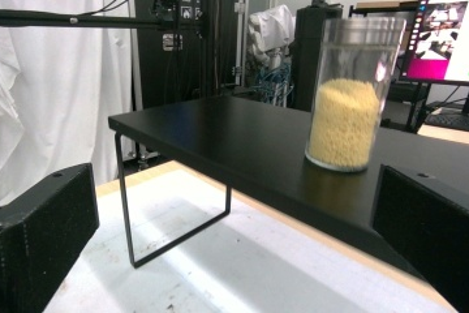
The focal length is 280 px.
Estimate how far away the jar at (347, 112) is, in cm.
17.9
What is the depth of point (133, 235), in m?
0.47
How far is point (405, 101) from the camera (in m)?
2.48
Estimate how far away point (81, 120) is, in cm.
165.9
